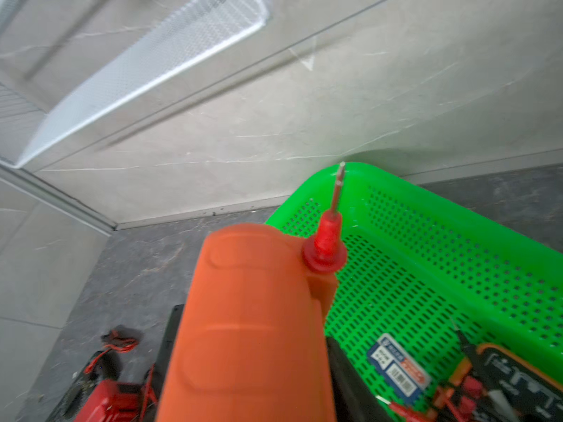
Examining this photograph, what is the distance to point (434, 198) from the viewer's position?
23.6 centimetres

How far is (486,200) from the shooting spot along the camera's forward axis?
307 millimetres

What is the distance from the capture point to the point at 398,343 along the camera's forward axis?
0.264 m

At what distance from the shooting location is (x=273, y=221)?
316 millimetres

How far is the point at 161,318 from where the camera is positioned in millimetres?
437

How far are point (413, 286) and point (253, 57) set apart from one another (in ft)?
1.005

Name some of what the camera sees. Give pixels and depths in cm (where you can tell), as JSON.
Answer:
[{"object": "pale wall", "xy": [423, 91], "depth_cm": 26.1}, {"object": "white wire-mesh basket", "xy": [152, 51]}]

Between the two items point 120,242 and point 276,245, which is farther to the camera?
point 120,242

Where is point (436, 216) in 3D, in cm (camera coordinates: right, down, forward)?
(14.8, 0.5, 23.2)

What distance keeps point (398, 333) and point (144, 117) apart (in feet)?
1.462

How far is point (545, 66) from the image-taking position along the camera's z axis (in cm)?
22.4

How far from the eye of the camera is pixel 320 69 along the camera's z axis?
261 millimetres

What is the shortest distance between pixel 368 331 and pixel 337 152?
0.225 meters

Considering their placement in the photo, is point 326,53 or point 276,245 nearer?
point 276,245

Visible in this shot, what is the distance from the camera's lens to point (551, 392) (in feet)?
0.610

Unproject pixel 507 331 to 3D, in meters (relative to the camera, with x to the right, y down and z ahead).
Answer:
(0.209, 0.104, 0.226)

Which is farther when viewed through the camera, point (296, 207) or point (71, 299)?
point (71, 299)

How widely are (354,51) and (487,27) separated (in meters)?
0.108
